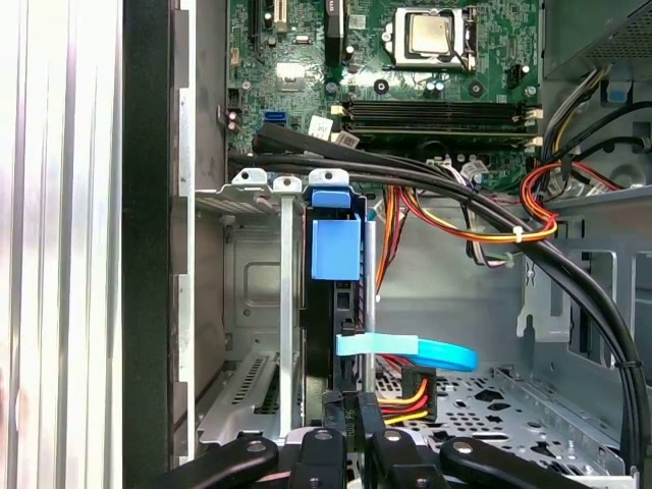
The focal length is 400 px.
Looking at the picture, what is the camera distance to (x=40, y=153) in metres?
0.331

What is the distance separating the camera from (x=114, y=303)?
0.335m

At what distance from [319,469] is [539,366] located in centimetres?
28.5

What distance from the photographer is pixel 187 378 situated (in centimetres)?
16.8

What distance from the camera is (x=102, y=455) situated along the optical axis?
33.6 cm

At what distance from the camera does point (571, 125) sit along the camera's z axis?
1.064 ft

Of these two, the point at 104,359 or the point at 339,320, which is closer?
the point at 339,320

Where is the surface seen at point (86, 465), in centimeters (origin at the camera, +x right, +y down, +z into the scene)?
(-20.2, 18.2, 33.5)

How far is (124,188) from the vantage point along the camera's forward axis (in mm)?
158

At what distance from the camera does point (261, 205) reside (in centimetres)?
24.4

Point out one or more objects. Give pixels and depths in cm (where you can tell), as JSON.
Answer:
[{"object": "disk", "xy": [332, 306], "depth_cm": 18.2}, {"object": "light blue cable", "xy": [419, 351]}]

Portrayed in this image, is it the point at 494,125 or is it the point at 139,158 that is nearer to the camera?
the point at 139,158

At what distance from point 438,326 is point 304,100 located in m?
0.215

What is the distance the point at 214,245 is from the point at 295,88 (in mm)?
139

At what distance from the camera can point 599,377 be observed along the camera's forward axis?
0.820 ft

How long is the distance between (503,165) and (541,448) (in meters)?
0.207

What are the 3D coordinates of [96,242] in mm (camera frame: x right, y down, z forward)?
(-192, -6, 334)

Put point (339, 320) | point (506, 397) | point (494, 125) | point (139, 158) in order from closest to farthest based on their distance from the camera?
point (139, 158) < point (339, 320) < point (506, 397) < point (494, 125)
